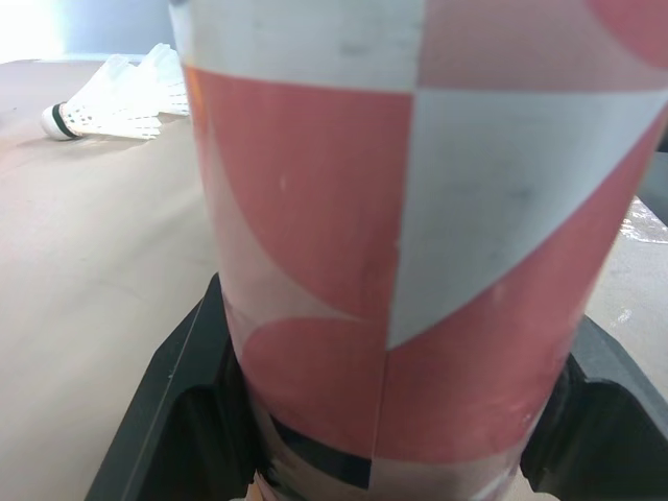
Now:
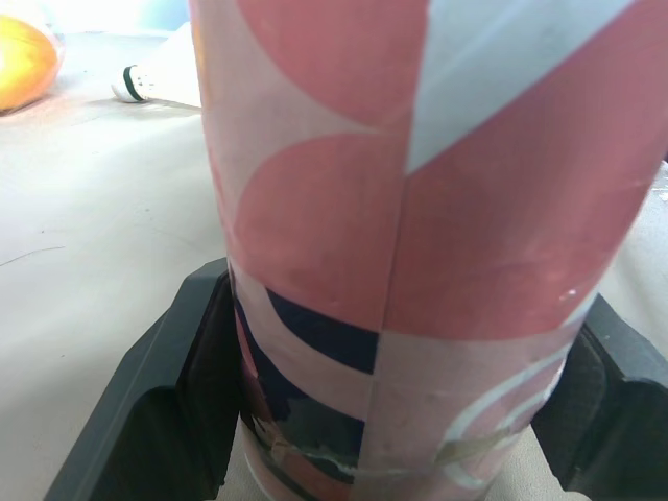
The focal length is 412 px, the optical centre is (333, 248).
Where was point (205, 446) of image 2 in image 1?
on the gripper
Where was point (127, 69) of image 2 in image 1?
[56, 107]
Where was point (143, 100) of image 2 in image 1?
[77, 137]
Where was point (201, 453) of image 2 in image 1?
on the gripper
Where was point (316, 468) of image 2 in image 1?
out of view
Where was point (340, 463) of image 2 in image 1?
out of view
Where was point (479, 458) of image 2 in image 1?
out of view
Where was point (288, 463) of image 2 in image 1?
out of view
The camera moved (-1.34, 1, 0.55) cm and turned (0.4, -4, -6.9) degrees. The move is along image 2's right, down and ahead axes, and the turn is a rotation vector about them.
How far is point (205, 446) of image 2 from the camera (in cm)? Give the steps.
Match in image 1: it moves with the camera, so can't triangulate
Depth by eye ≈ 6.4 cm
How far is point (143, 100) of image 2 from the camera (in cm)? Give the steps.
Match in image 1: (77, 137)
Lens distortion: small
Without the rotation = (77, 137) rotated by (-0.4, 4, 6.9) degrees = (130, 117)
Parallax in y = 117 - 100 = 17 px
Pixels from centre = 117 - 248 = -131 px
Depth = (focal length × move down - pixels from centre × move ahead) / parallax = (412 × 1 - (-131) × 0.55) / 17 = (412 - (-72.05)) / 17 = 484.05 / 17 = 28.5 cm
